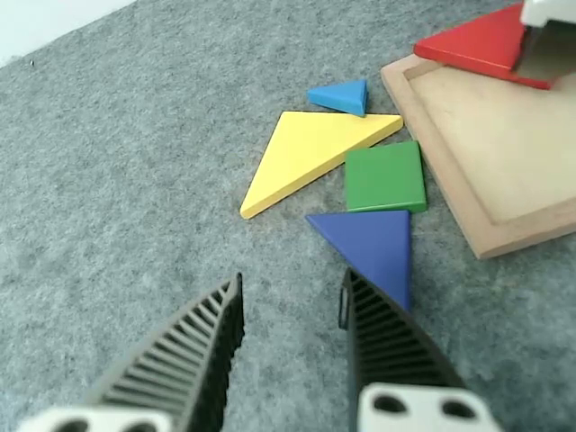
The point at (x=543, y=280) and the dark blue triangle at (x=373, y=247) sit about 61 millimeters from each other.
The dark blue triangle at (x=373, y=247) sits 162 millimeters from the camera.
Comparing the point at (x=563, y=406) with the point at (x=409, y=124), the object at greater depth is the point at (x=409, y=124).
